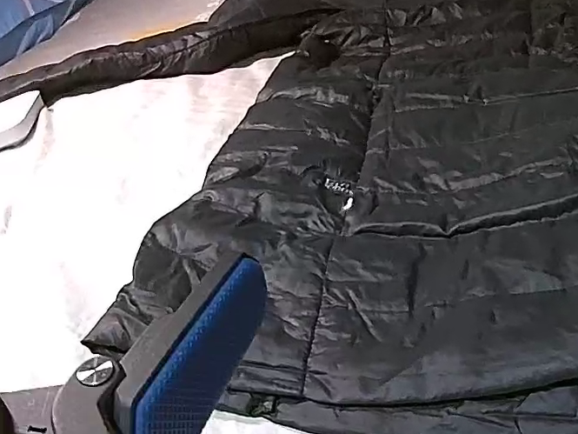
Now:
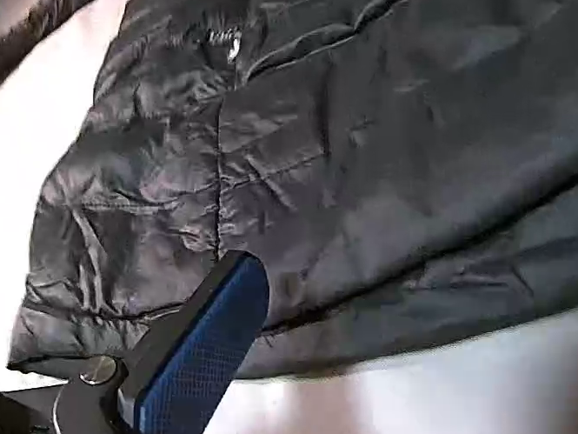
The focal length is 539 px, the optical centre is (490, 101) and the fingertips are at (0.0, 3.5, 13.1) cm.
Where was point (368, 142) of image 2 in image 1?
[444, 317]
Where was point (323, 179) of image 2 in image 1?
[406, 328]
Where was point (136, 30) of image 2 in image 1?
[258, 139]
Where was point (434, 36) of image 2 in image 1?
[503, 264]
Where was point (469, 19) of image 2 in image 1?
[530, 262]
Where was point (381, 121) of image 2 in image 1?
[456, 307]
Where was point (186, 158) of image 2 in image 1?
[296, 269]
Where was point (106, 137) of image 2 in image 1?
[224, 219]
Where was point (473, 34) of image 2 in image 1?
[530, 274]
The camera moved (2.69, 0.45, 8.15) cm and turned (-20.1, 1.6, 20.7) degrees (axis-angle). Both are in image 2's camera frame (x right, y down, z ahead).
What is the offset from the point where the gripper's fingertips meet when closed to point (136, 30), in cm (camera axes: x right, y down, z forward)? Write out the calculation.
Same point in image 1: (258, 139)
Lens distortion: too large to triangulate
Estimated depth ≈ 23.4 cm
Right of the camera ≈ -18.5 cm
Down from the camera ≈ -3.7 cm
Offset = (right, down, depth) − fingertips = (-18.5, -3.7, 23.4) − (0.0, 3.5, 13.1) = (-18.5, -7.2, 10.3) cm
Would the fingertips close on that exact spot? no
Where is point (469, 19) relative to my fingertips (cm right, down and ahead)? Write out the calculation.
Same point in image 1: (530, 262)
Lens distortion: too large to triangulate
Estimated depth ≈ 15.2 cm
Right of the camera = (x − centre x) × depth / focal length = (469 − 490) × 15.2 / 539 = -0.6 cm
Down from the camera = (y − centre y) × depth / focal length = (19 − 101) × 15.2 / 539 = -2.3 cm
Offset = (right, down, depth) − fingertips = (-0.6, -2.3, 15.2) − (0.0, 3.5, 13.1) = (-0.6, -5.8, 2.1) cm
Would the fingertips close on that exact spot? no
